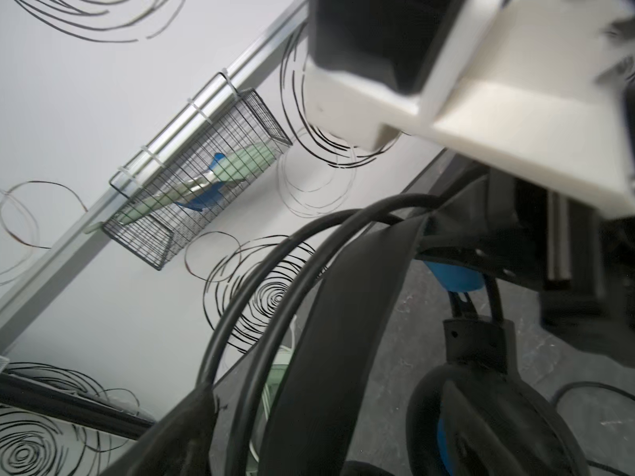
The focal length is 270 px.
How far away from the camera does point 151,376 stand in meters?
0.664

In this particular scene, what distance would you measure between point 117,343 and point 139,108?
1.554 ft

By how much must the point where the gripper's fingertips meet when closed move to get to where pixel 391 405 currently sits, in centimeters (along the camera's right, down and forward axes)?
(10.4, 17.2, 27.9)

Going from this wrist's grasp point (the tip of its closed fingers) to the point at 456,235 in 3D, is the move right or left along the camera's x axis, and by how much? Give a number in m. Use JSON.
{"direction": "right", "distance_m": 0.053}

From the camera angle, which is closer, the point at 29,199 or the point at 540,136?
the point at 540,136

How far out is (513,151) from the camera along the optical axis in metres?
0.063

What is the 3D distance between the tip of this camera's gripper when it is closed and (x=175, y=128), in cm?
50.7

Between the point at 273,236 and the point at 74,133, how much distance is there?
38.4cm

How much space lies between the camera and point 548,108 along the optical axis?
65mm

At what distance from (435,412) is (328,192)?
51.4 centimetres

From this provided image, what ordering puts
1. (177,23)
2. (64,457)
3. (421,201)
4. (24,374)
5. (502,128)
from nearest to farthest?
(502,128)
(421,201)
(177,23)
(64,457)
(24,374)

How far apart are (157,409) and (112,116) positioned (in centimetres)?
65.0

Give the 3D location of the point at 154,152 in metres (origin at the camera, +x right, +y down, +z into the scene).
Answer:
(-0.280, -0.138, 0.473)

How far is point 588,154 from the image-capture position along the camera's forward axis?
2.51 inches

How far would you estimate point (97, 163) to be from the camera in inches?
19.07

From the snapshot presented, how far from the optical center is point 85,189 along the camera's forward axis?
0.493 metres

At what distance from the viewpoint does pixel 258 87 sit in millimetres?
527

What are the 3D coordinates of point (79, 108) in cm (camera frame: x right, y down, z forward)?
(-38.3, -19.6, 45.1)

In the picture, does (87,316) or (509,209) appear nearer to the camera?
(509,209)

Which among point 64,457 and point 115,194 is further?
point 64,457

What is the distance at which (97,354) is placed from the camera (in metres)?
0.608

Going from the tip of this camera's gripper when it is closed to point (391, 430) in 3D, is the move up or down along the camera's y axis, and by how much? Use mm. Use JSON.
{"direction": "down", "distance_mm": 192}

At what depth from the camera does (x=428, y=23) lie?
0.051m

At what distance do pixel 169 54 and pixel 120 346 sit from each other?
22.68 inches

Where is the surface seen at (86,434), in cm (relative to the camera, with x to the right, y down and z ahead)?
(-49.5, 39.6, 58.8)

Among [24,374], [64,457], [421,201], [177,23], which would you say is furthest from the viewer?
[24,374]

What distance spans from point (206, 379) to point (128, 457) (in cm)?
3.6
